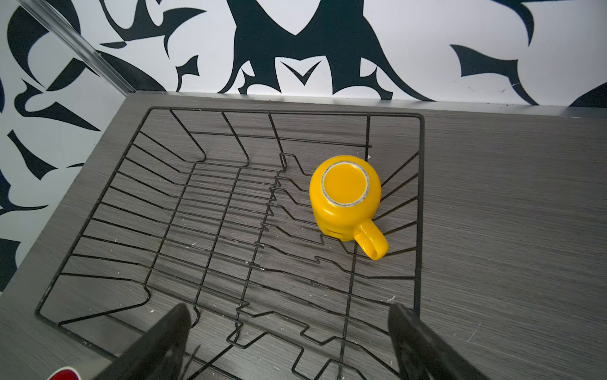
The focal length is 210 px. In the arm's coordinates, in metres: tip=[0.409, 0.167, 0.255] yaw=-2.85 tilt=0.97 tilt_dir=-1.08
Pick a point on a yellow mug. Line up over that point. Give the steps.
Yellow mug: at (345, 197)
Where the gripper would land: (334, 308)
Gap right in the image ≈ 0.032 m
Gap up in the image ≈ 0.100 m
Image right, in the arm's axes = (cos(yaw), sin(yaw)) = (cos(-2.85), sin(-2.85)) = (-0.958, -0.287)
Image up, in the arm's axes = (-sin(yaw), cos(yaw)) = (0.287, -0.958)
Move = gap right × image right + gap up × image up = 0.032 × (-0.958, -0.287) + 0.100 × (0.287, -0.958) = (-0.002, -0.105) m
New position = tip + move = (0.409, 0.167) + (-0.002, -0.105) = (0.407, 0.062) m
Length of the move = √((-0.002)² + (-0.105)²) = 0.105 m
Lined up before moving (within 0.02 m)? 0.105 ≥ 0.02, so no
